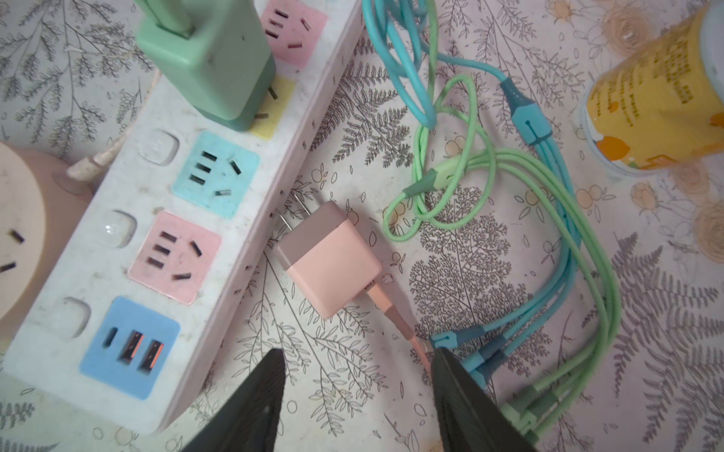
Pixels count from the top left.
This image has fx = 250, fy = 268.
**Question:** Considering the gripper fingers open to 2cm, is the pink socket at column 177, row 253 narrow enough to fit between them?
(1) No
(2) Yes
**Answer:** (1) No

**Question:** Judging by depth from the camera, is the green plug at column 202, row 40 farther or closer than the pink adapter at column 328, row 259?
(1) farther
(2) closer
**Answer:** (2) closer

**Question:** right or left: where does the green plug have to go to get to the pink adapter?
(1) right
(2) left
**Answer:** (1) right

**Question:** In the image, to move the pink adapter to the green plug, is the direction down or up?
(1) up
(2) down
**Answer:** (1) up

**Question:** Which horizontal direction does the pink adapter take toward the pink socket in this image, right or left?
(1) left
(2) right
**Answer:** (1) left

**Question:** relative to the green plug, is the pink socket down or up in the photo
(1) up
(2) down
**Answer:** (2) down

